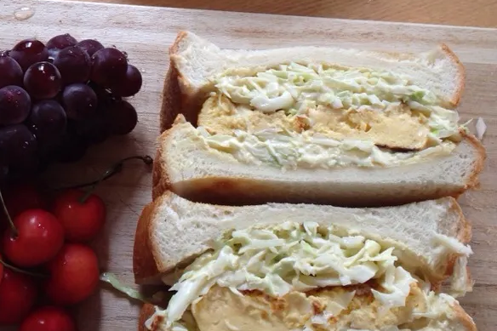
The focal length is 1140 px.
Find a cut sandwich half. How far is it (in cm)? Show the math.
Location: (305, 298)
Opposite edges: (136, 277), (458, 303)
Size in the image = √((458 − 136)² + (303 − 277)²) = 323 px
Actual size ≈ 12.1 cm
Distance = focal length × actual size / size in the image = 1140 × 12.1 / 323 = 42.7 cm
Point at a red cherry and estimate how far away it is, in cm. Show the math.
Location: (72, 275)
Opposite edges: (57, 304), (87, 246)
Size in the image = √((87 − 57)² + (304 − 246)²) = 65 px
Actual size ≈ 2.5 cm
Distance = focal length × actual size / size in the image = 1140 × 2.5 / 65 = 43.8 cm
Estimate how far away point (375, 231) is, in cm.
44.1
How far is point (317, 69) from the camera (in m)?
0.47
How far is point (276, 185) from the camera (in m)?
0.45
